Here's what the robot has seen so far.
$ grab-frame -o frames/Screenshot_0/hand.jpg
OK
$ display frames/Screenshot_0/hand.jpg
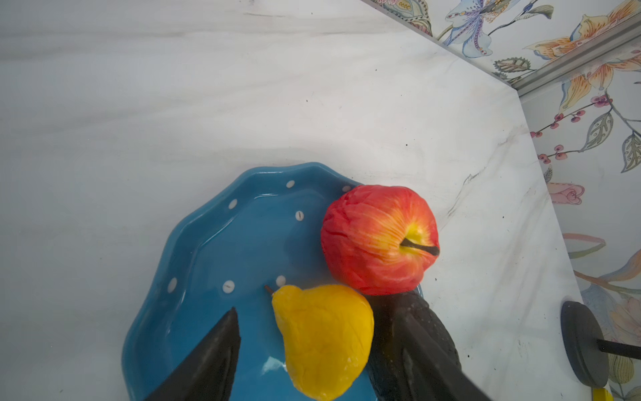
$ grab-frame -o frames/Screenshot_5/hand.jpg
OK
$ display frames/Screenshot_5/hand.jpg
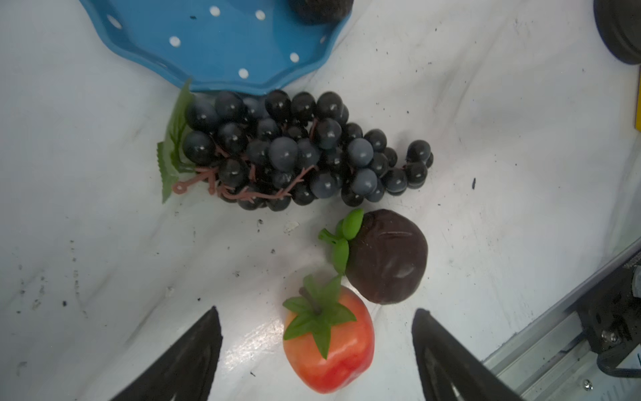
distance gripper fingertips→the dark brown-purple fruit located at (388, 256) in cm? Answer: 6cm
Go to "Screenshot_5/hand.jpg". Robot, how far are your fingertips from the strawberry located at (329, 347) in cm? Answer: 4cm
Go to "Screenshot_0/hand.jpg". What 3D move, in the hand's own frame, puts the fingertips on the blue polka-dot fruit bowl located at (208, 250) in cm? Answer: 6cm left, 0cm up, 4cm forward
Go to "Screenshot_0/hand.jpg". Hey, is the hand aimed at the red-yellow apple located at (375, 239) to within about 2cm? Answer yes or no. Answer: No
